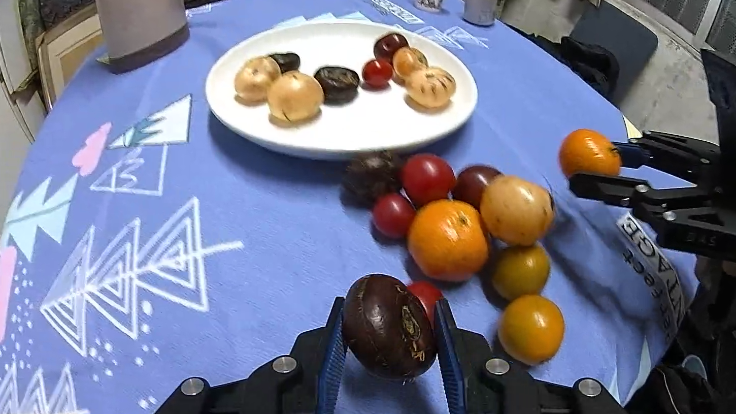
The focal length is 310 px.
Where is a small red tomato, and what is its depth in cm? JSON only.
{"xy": [429, 178], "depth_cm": 17.8}
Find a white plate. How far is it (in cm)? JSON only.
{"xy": [378, 121], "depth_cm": 25.9}
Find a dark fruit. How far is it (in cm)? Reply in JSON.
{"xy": [386, 327], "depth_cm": 9.7}
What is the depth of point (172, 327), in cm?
14.2
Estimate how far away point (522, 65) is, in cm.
41.4
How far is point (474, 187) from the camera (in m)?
0.187
